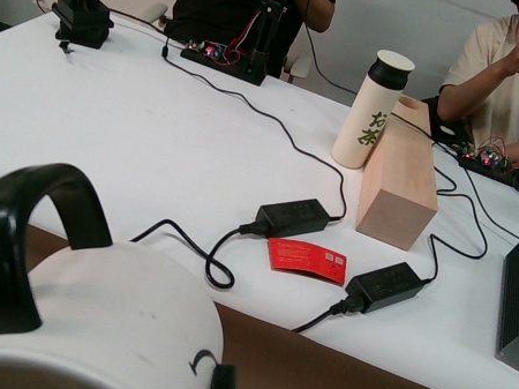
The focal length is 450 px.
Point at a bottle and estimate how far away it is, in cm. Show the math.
Pixel: (383, 85)
Edges: (343, 165), (399, 54)
Size in the image = sqrt((399 - 343)^2 + (165 - 54)^2) = 124 px
Real size: about 21.8 cm
Distance from the camera = focal length * real size / size in the image = 450 * 21.8 / 124 = 79.1 cm
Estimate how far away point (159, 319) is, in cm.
13.9
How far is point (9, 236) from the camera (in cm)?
10.6
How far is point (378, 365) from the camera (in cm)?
55.8
